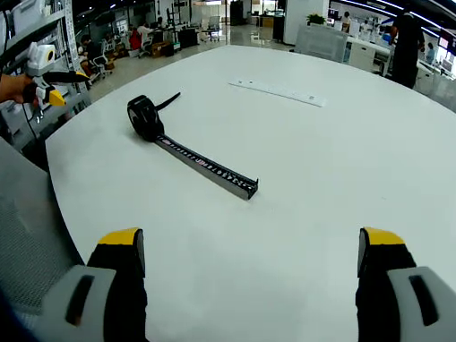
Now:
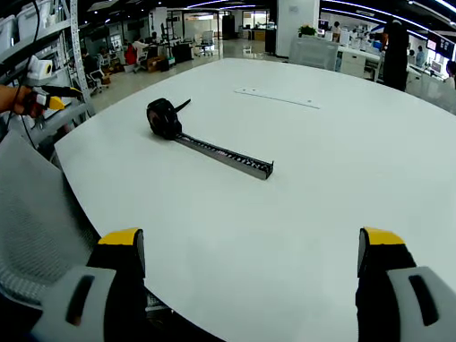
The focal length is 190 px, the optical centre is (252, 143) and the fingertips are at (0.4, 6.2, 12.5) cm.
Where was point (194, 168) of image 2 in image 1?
[172, 179]
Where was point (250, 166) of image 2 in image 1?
[231, 183]
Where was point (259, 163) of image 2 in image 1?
[242, 179]
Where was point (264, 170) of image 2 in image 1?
[246, 189]
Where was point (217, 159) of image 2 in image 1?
[196, 170]
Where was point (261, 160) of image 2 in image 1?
[244, 176]
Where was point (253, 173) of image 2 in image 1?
[235, 191]
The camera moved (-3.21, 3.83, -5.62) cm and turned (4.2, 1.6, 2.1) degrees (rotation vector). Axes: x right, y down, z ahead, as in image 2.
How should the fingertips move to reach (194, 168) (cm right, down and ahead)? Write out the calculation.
Match in image 1: (172, 179)
Lens distortion: too large to triangulate
Estimated depth ≈ 33.2 cm
Right of the camera ≈ -10.4 cm
Down from the camera ≈ 4.6 cm
Offset = (right, down, depth) - fingertips = (-10.4, 4.6, 33.2) - (0.4, 6.2, 12.5) = (-10.8, -1.6, 20.7) cm
Between the fingers? no
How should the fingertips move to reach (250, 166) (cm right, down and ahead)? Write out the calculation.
Match in image 1: (231, 183)
Lens distortion: small
Without the rotation = (231, 183) rotated by (-4.2, -1.6, -2.1) degrees = (227, 199)
Shift in y = 199 - 166 = 33 px
Pixels from centre = 199 - 143 = 56 px
Depth = (focal length * move down - pixels from centre * move ahead) / shift = (190 * 3.83 - 56 * (-5.62)) / 33 = (727.7 - (-314.72)) / 33 = 1042.42 / 33 = 31.6 cm
Right of the camera = (x - centre x) * depth / focal length = (250 - 252) * 31.6 / 190 = -0.3 cm
Down from the camera = (y - centre y) * depth / focal length = (166 - 143) * 31.6 / 190 = 3.8 cm
Offset = (right, down, depth) - fingertips = (-0.3, 3.8, 31.6) - (0.4, 6.2, 12.5) = (-0.7, -2.4, 19.1) cm
Between the fingers? no
